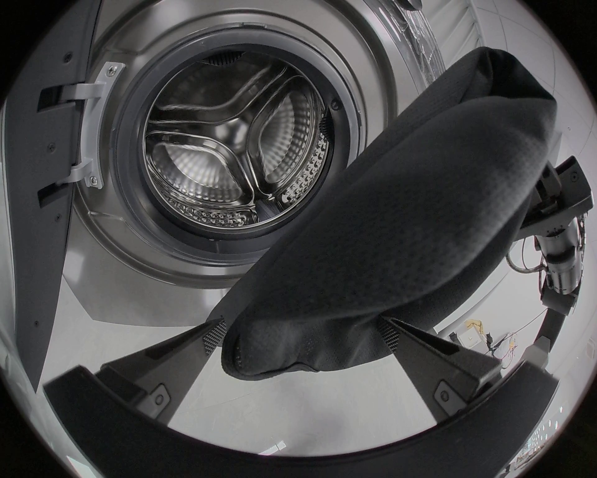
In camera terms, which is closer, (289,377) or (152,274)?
(152,274)

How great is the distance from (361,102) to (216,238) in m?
0.32

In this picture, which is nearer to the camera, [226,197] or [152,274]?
[152,274]

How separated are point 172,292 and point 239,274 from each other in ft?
0.46

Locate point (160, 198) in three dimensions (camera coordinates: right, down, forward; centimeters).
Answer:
(-21.2, -6.2, 19.9)

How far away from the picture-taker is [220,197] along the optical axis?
1.512 ft

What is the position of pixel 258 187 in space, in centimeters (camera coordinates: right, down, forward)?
(-13.2, -16.8, 51.6)

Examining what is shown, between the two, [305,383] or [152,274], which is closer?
[152,274]

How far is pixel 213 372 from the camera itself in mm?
322

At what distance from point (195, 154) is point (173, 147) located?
2.46 inches

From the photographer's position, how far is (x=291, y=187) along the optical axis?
0.53 metres

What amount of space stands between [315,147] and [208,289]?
0.47 metres

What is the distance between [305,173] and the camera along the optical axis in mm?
498

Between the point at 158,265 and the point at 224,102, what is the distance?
1.249 feet

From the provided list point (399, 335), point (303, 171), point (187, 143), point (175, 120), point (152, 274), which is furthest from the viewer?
point (303, 171)

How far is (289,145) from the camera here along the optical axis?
47.2cm

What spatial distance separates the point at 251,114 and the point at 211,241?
32.7 centimetres

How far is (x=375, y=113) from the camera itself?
18.3cm

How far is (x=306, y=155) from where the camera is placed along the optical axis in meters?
0.49

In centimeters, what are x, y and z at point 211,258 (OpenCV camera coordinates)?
(-14.1, 3.2, 24.5)

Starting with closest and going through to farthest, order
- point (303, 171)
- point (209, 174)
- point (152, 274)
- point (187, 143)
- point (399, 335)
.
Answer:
1. point (399, 335)
2. point (152, 274)
3. point (187, 143)
4. point (209, 174)
5. point (303, 171)

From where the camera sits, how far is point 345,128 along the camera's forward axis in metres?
0.19

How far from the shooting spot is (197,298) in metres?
0.30
